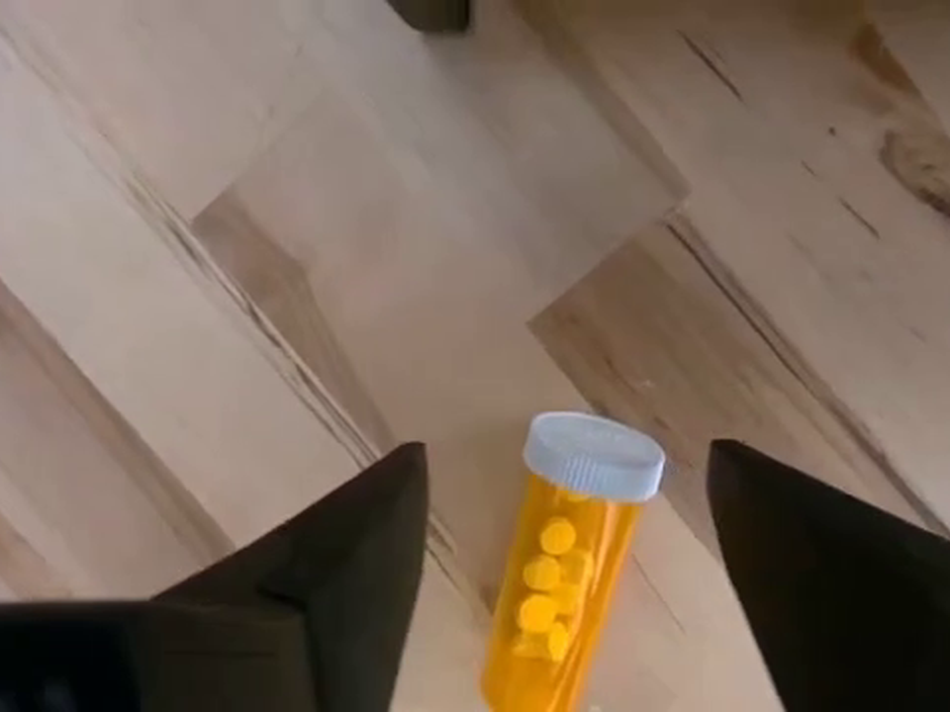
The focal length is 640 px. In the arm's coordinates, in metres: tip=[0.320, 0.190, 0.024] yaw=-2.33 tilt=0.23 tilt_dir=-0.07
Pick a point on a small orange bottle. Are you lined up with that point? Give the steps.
Small orange bottle: pixel (555, 564)
Spot straight below the gripper: (582, 446)
Gap right in the image ≈ -0.005 m
Gap up in the image ≈ -0.027 m
Image right, in the arm's axes = (cos(yaw), sin(yaw)) = (cos(-2.33), sin(-2.33)) = (-0.688, -0.725)
Image up, in the arm's axes = (-sin(yaw), cos(yaw)) = (0.725, -0.688)
Move = gap right × image right + gap up × image up = -0.005 × (-0.688, -0.725) + (-0.027) × (0.725, -0.688) = (-0.016, 0.022) m
Goal = tip + move = (0.320, 0.190) + (-0.016, 0.022) = (0.304, 0.212) m
Distance to move = √((-0.016)² + 0.022²) = 0.027 m
Lined up (within 0.02 m)? 0.027 ≥ 0.02, so no
